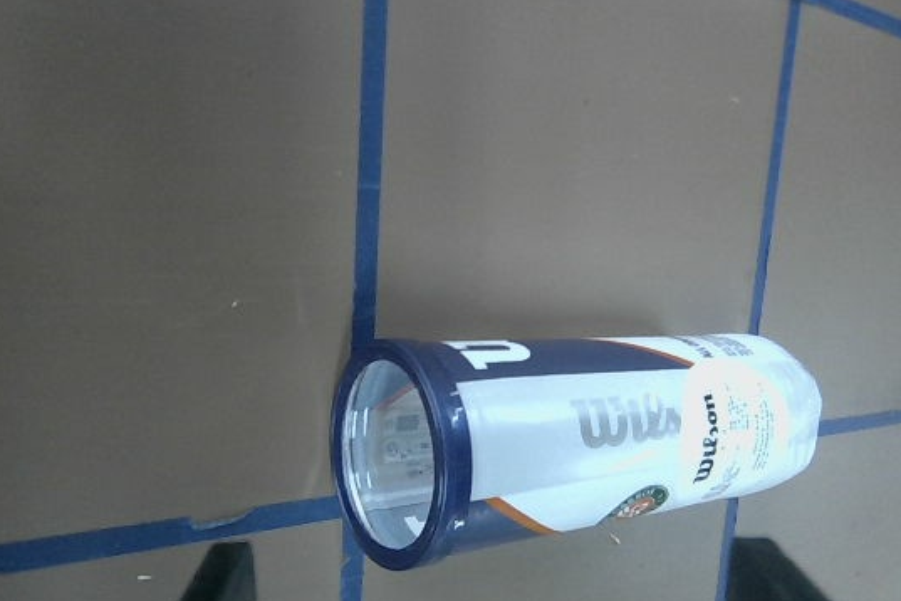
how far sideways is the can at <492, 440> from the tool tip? Right 0.5 cm.
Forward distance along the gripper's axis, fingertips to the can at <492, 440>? Approx. 8.6 cm.
